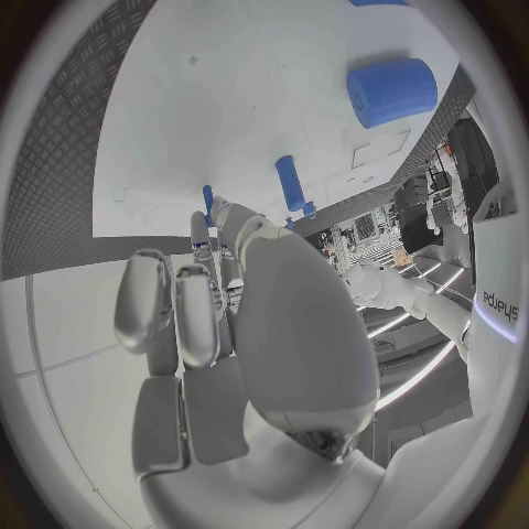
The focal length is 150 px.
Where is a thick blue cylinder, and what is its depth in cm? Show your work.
Position in the image: (292, 192)
Endpoints: (283, 158), (298, 210)
Size in the image = √((298 − 283)² + (210 − 158)²) = 54 px
Actual size ≈ 3.9 cm
Distance from the camera = focal length × actual size / size in the image = 150 × 3.9 / 54 = 10.8 cm
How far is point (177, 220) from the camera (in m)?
0.178
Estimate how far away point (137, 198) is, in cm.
10.4
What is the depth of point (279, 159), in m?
0.116
